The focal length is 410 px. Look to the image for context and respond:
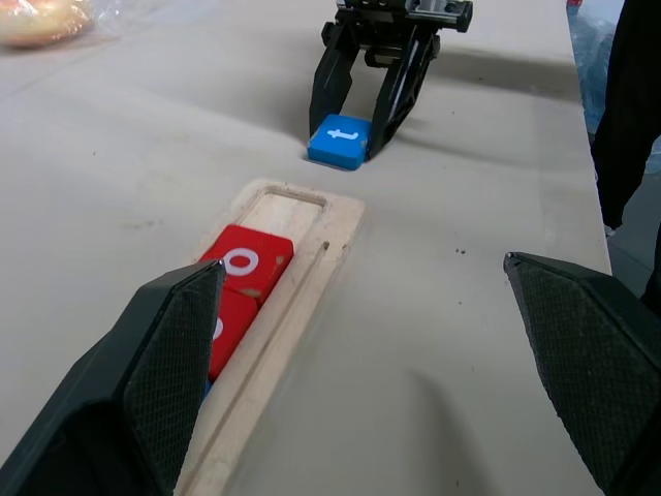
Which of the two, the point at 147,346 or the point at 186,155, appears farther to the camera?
the point at 186,155

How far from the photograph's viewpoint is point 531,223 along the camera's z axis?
196 millimetres

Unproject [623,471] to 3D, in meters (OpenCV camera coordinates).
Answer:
(0.045, 0.034, 0.063)

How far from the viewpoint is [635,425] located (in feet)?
0.20

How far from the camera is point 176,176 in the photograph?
0.22 metres

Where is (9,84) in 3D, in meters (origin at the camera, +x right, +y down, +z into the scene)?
(-0.246, -0.128, 0.302)

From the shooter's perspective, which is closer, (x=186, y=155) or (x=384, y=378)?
(x=384, y=378)

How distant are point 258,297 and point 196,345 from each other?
69 millimetres

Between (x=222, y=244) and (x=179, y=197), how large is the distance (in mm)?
58

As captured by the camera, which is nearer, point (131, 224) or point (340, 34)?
point (131, 224)

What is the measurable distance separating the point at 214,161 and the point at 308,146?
5.4 centimetres

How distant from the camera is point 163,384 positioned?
2.62 inches

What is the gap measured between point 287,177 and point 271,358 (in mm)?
110

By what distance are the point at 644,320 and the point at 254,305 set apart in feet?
0.38

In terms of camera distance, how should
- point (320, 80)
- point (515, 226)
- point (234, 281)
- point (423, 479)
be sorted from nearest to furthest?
point (423, 479), point (234, 281), point (515, 226), point (320, 80)

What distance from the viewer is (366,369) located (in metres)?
0.14

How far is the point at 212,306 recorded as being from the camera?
0.10 metres

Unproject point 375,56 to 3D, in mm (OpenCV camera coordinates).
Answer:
(26, -126, 259)

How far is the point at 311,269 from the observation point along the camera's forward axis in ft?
0.56

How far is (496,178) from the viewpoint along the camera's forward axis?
0.719ft

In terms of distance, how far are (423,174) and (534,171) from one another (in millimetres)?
62

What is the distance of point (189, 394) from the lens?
0.08 m

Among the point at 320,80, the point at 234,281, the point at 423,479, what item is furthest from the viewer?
the point at 320,80
